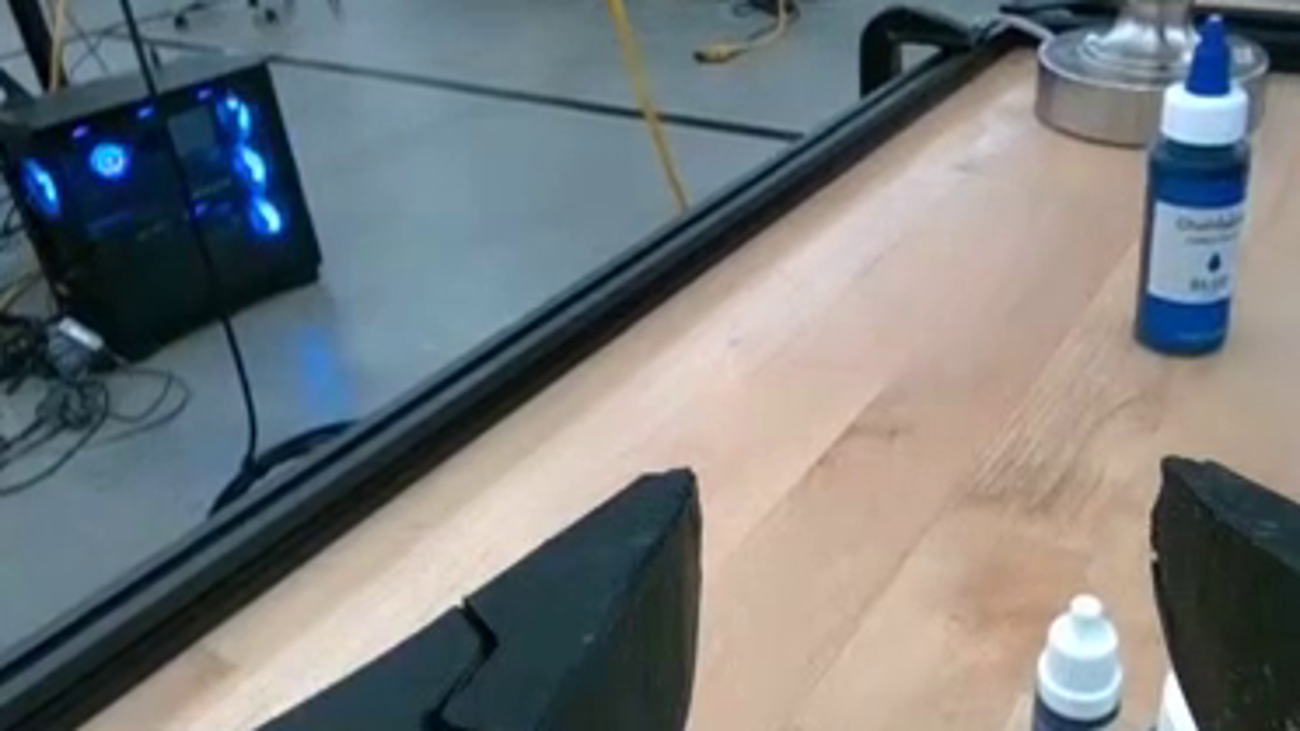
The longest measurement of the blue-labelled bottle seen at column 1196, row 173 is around 0.117 m.
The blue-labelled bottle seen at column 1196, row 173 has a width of 0.031 m.
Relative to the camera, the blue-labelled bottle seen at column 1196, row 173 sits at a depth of 0.382 m.
